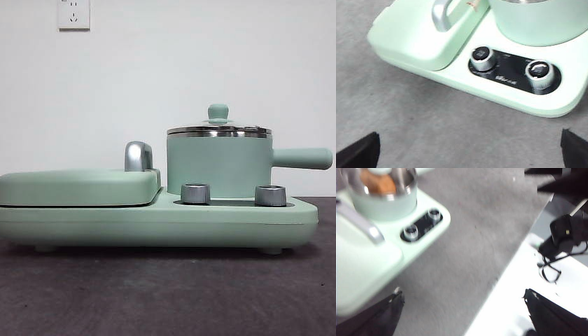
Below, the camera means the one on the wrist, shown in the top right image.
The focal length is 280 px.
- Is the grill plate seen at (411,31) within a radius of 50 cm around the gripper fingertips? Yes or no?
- Yes.
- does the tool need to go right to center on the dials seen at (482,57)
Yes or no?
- Yes.
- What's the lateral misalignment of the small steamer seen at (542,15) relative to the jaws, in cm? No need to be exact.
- 9 cm right.
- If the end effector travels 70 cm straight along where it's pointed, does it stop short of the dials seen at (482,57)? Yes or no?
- No.
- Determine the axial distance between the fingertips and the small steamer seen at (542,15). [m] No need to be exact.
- 0.25 m.
